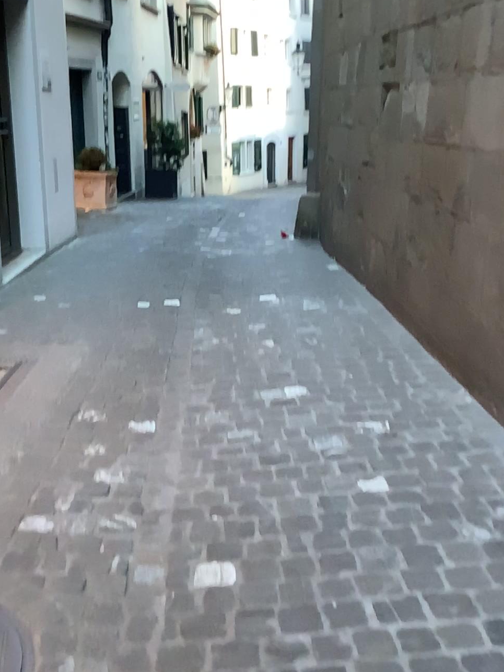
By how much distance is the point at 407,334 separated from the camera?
14.6 feet

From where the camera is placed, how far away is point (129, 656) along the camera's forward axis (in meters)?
1.95

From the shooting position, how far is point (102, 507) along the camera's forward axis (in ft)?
8.61

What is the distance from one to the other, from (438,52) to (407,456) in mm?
2045

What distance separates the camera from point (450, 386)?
364 centimetres

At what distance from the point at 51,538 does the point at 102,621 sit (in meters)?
0.44

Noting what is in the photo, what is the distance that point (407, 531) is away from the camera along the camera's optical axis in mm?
2435

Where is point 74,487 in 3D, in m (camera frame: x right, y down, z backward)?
(-0.58, 0.50, -2.75)

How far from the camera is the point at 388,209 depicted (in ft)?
16.1

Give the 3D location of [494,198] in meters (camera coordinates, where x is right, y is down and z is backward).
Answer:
(0.93, -0.53, -3.21)

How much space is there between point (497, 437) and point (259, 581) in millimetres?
1249

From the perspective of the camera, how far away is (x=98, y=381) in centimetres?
379

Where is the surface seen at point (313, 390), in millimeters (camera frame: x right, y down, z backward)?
(269, 234, -3683)

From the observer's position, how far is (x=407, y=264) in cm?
448

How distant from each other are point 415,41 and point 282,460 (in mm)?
2572

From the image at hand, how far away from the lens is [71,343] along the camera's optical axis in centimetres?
439
